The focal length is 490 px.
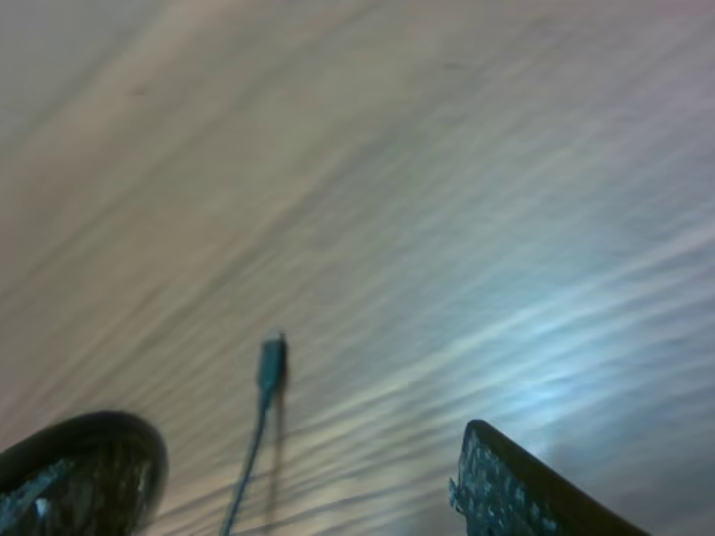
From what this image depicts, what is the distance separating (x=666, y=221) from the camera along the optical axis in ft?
0.64

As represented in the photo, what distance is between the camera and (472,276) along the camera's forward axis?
0.717ft

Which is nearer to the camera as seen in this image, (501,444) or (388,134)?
(501,444)

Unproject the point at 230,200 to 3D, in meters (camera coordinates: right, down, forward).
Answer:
(-0.079, -0.042, 0.293)

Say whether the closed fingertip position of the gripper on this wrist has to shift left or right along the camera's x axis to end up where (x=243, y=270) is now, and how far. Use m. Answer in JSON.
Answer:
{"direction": "left", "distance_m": 0.056}

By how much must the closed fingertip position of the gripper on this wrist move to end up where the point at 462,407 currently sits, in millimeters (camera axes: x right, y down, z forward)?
(52, 23, 109)

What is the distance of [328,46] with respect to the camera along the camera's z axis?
29.7cm

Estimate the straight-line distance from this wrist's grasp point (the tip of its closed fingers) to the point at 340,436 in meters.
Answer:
0.13

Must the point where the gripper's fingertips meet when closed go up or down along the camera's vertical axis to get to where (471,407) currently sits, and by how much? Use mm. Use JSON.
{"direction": "down", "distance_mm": 22}

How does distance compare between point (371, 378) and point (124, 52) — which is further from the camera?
point (124, 52)

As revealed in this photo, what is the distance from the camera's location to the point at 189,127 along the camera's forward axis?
33.0 centimetres

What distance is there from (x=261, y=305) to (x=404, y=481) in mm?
114

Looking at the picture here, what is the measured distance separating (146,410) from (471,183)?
217mm

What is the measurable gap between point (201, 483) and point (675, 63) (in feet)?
0.95

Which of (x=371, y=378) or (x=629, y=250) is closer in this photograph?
(x=629, y=250)

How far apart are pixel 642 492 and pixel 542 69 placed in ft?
0.59

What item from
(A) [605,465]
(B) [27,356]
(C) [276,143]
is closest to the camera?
(A) [605,465]

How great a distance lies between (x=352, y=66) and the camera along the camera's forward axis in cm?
28.4

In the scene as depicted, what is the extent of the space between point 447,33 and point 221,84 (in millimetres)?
158

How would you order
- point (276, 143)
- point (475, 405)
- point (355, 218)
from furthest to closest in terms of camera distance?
point (276, 143), point (355, 218), point (475, 405)

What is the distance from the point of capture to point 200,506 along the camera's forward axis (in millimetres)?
238

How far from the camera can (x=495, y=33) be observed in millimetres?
251

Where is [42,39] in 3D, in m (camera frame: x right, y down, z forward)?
(-0.265, -0.193, 0.378)

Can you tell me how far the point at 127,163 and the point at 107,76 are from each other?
0.358 feet

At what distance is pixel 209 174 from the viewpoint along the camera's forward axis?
1.009 ft

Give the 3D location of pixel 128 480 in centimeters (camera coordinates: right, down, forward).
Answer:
(-3.9, 3.6, 7.8)

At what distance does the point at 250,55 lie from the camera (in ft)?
1.07
